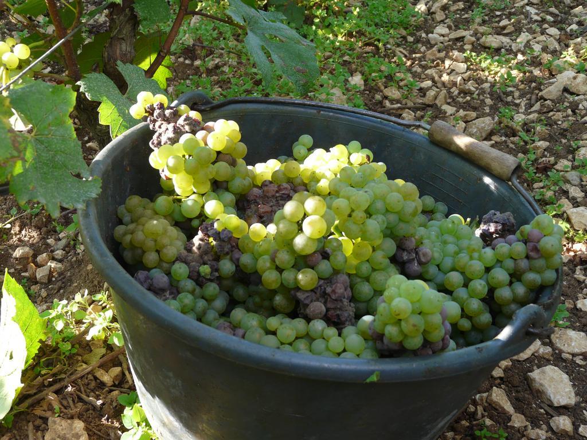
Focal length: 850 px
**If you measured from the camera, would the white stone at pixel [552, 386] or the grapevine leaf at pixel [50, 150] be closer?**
the grapevine leaf

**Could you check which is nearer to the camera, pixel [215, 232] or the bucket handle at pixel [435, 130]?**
pixel [215, 232]

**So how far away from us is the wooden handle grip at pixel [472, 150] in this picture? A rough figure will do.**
683 mm

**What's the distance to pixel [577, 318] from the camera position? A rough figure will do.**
837 mm

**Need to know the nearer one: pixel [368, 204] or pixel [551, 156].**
pixel [368, 204]

